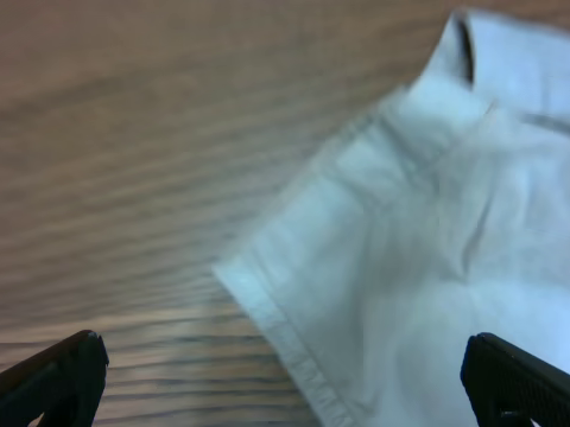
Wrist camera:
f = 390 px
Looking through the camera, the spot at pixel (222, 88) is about 0.19 m away.
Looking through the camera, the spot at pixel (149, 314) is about 0.17 m away.
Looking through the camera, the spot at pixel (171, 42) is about 0.19 m away.
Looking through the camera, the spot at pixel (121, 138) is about 0.19 m away.
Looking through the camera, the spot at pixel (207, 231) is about 0.18 m away.
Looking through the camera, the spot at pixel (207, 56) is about 0.19 m away.
